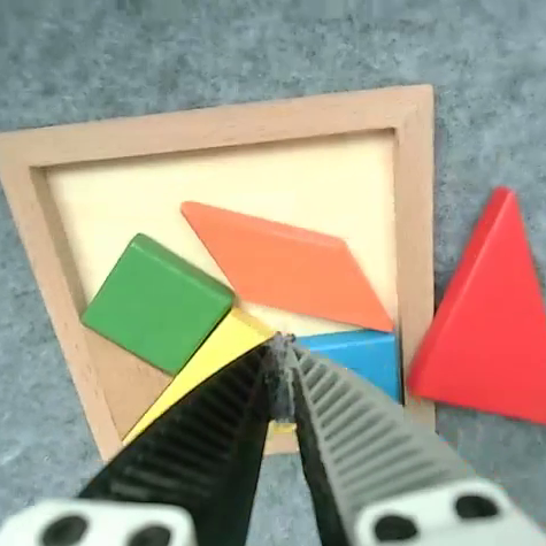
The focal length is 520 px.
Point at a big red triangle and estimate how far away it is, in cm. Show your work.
Position in the image: (485, 356)
Opposite edges: (424, 337), (543, 306)
Apparent span = √((543 - 424)² + (337 - 306)²) = 123 px
True span ≈ 3.7 cm
Distance from the camera = focal length × true span / apparent span = 520 × 3.7 / 123 = 15.6 cm
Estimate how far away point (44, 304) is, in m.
0.173
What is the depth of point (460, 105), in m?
0.143
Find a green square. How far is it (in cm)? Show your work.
Position in the image: (158, 305)
Opposite edges: (109, 275), (205, 337)
Apparent span = √((205 - 109)² + (337 - 275)²) = 114 px
True span ≈ 3.4 cm
Distance from the camera = focal length × true span / apparent span = 520 × 3.4 / 114 = 15.5 cm
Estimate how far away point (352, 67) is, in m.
0.140
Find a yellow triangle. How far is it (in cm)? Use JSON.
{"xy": [239, 332], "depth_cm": 16.4}
